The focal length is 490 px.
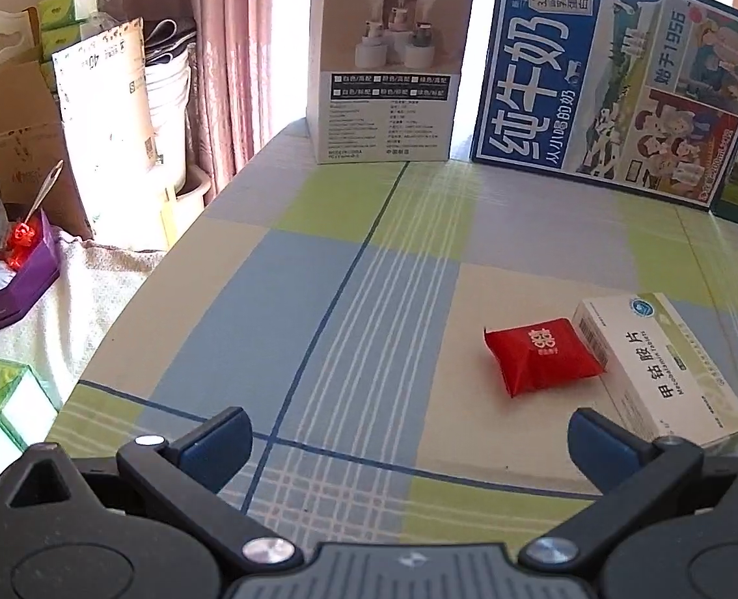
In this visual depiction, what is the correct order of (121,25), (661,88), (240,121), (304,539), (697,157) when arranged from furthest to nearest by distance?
1. (240,121)
2. (121,25)
3. (697,157)
4. (661,88)
5. (304,539)

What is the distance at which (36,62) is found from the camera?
25.62 inches

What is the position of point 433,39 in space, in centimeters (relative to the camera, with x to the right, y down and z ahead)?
(5.3, -22.7, 37.9)

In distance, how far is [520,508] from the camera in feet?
0.681

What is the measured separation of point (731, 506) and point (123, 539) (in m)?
0.094

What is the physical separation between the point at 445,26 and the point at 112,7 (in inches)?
39.72

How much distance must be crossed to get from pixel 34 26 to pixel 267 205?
3.639 ft

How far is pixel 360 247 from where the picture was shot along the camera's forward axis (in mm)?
354

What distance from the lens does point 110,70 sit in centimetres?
86.0

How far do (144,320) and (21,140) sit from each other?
2.519 ft

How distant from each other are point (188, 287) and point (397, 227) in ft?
0.536

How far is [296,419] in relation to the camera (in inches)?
9.59

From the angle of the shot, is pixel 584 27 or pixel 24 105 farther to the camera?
pixel 24 105

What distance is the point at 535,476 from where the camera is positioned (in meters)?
0.220

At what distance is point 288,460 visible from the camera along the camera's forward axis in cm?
22.6

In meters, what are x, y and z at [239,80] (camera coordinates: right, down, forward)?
(-0.400, -0.650, 1.321)

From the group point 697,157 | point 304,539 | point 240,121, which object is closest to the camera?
point 304,539

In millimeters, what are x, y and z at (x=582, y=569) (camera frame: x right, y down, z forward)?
(29, 38, 55)

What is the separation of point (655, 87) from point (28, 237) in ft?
3.063

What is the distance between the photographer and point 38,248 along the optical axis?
0.685 meters

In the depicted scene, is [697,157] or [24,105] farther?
[24,105]

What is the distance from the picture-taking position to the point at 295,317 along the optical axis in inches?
11.75

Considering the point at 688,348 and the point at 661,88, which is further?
the point at 661,88
